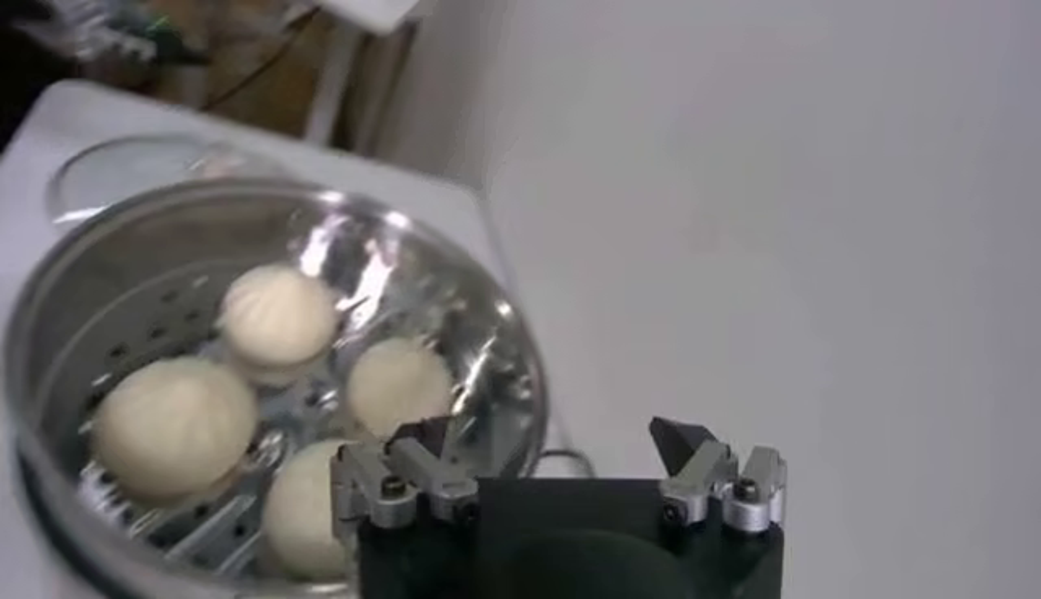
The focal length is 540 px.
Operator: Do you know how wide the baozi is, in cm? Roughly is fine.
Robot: 8 centimetres.
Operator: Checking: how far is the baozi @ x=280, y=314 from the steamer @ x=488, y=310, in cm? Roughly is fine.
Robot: 15 centimetres.
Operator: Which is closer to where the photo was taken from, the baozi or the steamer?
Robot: The baozi.
